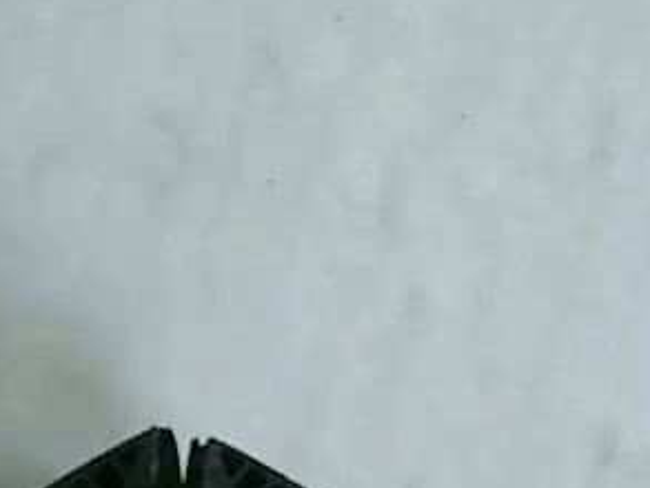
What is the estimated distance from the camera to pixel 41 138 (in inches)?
5.55

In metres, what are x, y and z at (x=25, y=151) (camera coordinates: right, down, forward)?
(-0.042, -0.013, 0.140)

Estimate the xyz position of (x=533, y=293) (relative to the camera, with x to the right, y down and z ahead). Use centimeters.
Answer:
(3.5, 0.9, 17.4)

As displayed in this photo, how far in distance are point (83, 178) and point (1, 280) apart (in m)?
0.019

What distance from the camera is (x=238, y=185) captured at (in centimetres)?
15.4

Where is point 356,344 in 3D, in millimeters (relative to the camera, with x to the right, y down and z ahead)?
(5, 16, 159)

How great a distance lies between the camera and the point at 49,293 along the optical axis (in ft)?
0.458

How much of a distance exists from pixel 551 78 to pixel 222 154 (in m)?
0.061

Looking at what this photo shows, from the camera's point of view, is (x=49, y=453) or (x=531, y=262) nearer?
(x=49, y=453)

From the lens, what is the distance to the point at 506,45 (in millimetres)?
175

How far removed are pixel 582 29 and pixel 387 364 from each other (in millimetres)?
70

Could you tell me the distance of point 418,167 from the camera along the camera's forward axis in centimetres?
16.7

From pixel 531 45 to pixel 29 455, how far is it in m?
0.107

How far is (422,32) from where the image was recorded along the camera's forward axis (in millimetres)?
169

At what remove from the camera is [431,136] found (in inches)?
6.64

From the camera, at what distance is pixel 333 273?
0.159m

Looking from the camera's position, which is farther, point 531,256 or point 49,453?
point 531,256

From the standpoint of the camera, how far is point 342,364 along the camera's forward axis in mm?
158

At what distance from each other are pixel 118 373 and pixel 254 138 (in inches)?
1.65
